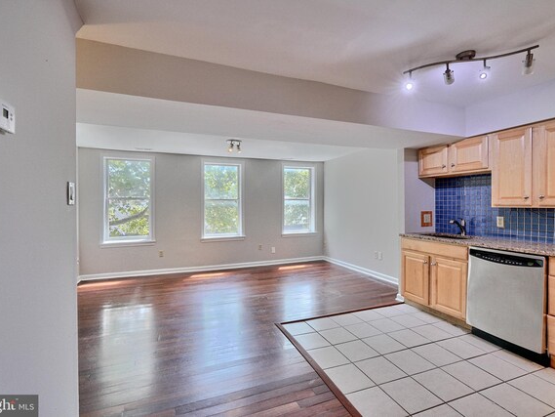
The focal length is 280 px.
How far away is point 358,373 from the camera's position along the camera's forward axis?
219cm

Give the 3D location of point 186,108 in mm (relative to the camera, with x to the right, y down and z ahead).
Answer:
(-727, -799, 2272)

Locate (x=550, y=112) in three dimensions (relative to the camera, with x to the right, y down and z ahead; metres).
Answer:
(2.43, -0.85, 2.45)

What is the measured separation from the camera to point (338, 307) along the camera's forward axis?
3628mm

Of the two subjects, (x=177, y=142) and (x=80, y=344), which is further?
(x=177, y=142)

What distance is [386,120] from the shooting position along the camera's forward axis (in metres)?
2.76

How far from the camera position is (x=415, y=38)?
183 cm

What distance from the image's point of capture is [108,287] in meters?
4.53

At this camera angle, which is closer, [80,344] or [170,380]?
[170,380]

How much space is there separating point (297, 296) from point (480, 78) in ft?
10.7

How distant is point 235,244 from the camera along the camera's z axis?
592 centimetres

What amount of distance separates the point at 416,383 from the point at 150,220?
15.8 feet

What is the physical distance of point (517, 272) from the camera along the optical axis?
2396 mm

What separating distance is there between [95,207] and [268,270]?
11.0ft

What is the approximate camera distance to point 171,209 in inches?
214

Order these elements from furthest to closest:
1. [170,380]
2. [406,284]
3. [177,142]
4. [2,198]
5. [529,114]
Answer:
[177,142]
[406,284]
[529,114]
[170,380]
[2,198]

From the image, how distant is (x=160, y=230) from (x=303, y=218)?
309cm

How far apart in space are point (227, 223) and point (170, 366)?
3725 mm

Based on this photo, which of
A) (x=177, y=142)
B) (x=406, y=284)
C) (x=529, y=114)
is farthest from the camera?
(x=177, y=142)

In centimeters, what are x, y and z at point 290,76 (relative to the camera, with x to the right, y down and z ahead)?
(11, -112, 240)

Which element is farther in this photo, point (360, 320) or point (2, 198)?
point (360, 320)

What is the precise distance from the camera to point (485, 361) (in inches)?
91.7

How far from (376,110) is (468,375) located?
7.76 ft
